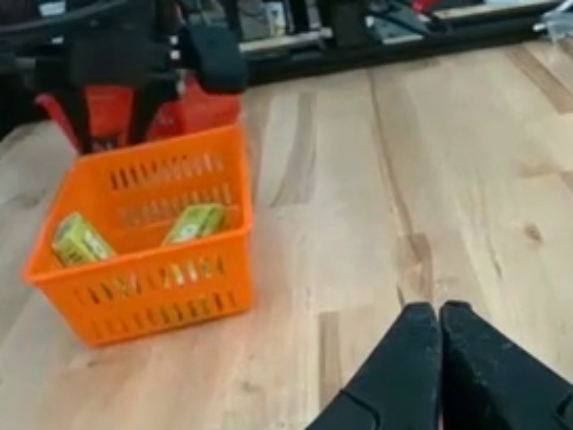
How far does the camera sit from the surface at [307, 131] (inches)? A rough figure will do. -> 24 inches
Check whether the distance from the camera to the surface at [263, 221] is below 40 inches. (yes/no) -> Yes
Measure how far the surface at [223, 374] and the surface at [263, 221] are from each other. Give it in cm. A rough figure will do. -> 15 centimetres
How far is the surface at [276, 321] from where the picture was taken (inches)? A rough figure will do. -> 14 inches
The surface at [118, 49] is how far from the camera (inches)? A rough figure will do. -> 17 inches
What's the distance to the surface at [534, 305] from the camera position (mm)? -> 329 millimetres
